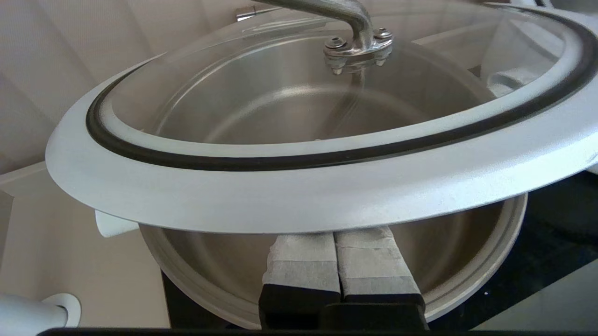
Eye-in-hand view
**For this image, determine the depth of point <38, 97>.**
Looks like 14.5 inches.

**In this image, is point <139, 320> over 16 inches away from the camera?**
No

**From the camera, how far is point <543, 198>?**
The camera is 13.5 inches from point <543, 198>.

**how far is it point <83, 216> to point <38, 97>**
approx 6.2 inches

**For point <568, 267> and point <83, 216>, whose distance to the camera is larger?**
That would be point <83, 216>.

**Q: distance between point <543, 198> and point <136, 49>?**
roughly 20.3 inches

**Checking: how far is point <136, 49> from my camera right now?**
Estimated at 14.7 inches.

